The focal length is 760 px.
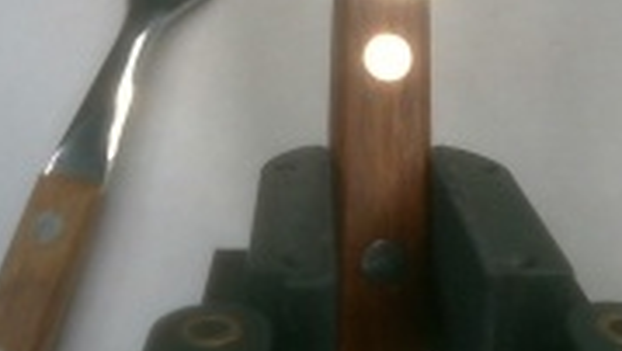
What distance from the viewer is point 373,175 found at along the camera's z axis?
89 mm

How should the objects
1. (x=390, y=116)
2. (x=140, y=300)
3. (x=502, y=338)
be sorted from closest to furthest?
(x=502, y=338) < (x=390, y=116) < (x=140, y=300)

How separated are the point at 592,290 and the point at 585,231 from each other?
1.2 centimetres

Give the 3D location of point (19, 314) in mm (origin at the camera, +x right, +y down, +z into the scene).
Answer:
(-56, 26, 144)

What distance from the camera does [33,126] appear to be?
0.540 ft

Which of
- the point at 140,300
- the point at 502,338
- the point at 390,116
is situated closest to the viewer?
the point at 502,338

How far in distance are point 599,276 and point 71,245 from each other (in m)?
0.10

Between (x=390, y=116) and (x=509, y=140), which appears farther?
(x=509, y=140)

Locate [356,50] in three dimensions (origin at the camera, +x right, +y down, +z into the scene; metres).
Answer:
(0.006, -0.016, 0.094)

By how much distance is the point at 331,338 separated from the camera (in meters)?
0.07

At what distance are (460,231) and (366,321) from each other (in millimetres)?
17

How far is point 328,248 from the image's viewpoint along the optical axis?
3.05 inches

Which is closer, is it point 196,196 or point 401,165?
point 401,165

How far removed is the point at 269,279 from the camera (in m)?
0.07

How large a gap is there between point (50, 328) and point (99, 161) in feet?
0.12

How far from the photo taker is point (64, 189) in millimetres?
153

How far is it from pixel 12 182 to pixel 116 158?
0.075 feet

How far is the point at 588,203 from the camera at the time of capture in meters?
0.15

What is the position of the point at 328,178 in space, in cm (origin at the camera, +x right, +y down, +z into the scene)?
(0.2, 0.0, 9.1)

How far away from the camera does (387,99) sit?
0.09 metres

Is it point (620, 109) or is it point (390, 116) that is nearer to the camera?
point (390, 116)

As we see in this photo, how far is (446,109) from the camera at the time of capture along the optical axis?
0.16 m

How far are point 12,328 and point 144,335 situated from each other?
2.5cm
